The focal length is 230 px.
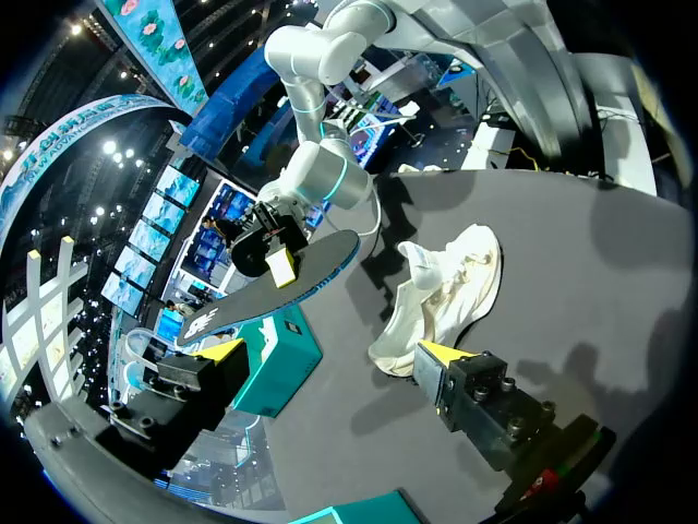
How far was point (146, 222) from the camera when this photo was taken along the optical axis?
170.24 inches

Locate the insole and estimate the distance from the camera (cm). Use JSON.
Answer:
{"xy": [279, 296], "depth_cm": 21.3}

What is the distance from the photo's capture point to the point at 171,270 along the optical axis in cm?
496.6

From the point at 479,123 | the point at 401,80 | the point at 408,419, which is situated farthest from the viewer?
the point at 401,80

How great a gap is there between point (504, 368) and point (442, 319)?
245mm

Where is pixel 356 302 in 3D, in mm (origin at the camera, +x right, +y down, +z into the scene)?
(37, 109, 600)

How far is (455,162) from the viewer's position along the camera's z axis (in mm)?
1751

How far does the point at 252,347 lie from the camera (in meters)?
0.875

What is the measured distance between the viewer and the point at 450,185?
0.515 m

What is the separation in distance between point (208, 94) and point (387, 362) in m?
5.378

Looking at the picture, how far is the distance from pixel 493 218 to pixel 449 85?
1041mm

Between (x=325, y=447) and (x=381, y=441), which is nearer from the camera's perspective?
(x=381, y=441)

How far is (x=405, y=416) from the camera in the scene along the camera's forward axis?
322 millimetres

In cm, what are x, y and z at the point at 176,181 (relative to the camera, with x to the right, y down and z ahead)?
(-413.9, -198.7, 442.3)

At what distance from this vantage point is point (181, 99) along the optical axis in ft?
9.819

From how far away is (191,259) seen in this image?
511.3cm

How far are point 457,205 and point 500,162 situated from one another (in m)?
0.437

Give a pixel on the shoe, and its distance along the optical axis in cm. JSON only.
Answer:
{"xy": [447, 289], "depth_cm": 29.3}

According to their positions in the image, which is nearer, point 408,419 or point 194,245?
point 408,419
